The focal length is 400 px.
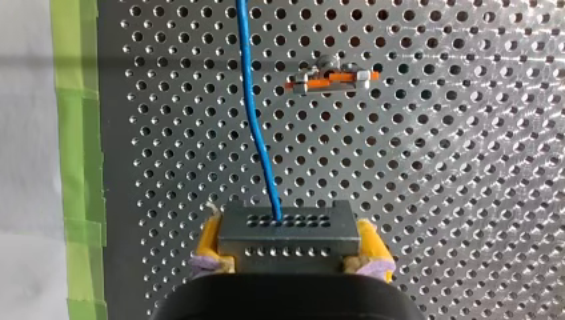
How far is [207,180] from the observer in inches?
14.43

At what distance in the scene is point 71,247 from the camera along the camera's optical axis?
403 mm

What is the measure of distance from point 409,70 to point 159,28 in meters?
0.207

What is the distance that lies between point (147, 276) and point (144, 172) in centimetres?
11.1

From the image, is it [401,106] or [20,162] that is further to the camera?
[20,162]

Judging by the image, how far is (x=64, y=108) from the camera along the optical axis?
363 mm

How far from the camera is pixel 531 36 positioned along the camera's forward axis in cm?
30.6

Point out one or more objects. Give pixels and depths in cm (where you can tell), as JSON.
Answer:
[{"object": "blue cable", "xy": [257, 134]}, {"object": "grey perforated connector", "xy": [287, 227]}, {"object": "orange clip", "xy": [332, 80], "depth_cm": 17.6}]

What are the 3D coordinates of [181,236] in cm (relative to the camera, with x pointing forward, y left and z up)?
(38.5, 9.8, -6.3)

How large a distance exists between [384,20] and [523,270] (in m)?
0.250

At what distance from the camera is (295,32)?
323 mm

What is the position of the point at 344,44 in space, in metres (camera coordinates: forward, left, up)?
(0.321, -0.048, 0.101)

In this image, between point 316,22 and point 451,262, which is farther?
point 451,262

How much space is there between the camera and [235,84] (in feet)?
1.114

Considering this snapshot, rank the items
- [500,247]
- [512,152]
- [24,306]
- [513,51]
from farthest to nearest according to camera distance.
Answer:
1. [24,306]
2. [500,247]
3. [512,152]
4. [513,51]

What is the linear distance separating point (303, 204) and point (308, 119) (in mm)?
79

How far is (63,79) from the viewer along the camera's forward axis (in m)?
0.355

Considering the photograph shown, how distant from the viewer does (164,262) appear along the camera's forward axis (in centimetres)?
39.9
